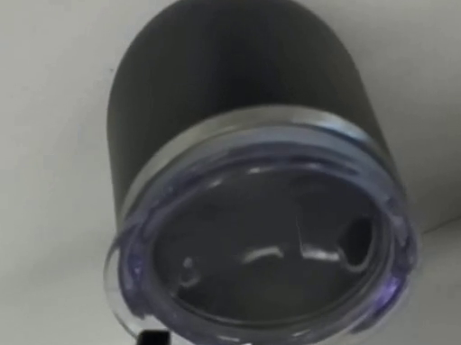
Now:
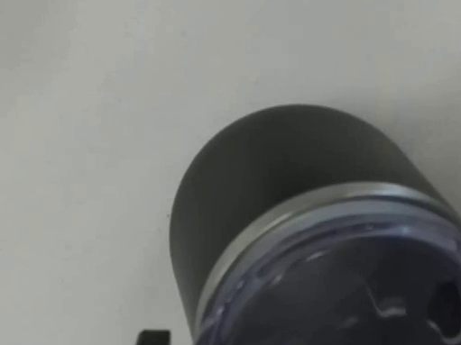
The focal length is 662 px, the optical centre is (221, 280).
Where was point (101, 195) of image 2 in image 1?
[45, 32]
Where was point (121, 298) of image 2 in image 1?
[48, 144]
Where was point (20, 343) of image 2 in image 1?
out of view
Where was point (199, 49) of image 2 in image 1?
out of view
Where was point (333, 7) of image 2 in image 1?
out of view
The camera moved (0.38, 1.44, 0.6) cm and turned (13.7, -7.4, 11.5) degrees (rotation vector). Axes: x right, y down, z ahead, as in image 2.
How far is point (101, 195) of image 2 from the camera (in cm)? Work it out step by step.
Match in image 1: (45, 32)
Lens distortion: small
Without the rotation = (45, 32) rotated by (-13.7, 7.4, -11.5) degrees = (114, 232)
Shift in y = 232 - 195 = 37 px
Pixels from centre = 232 - 280 = -48 px
Depth = (focal length · move down - pixels from centre · move ahead) / shift = (662 · 1.44 - (-48) · 0.6) / 37 = (953.28 - (-28.8)) / 37 = 982.08 / 37 = 26.5 cm
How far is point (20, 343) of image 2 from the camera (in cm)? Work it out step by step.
Match in image 1: out of view, so can't triangulate
Depth by eye ≈ 28.6 cm
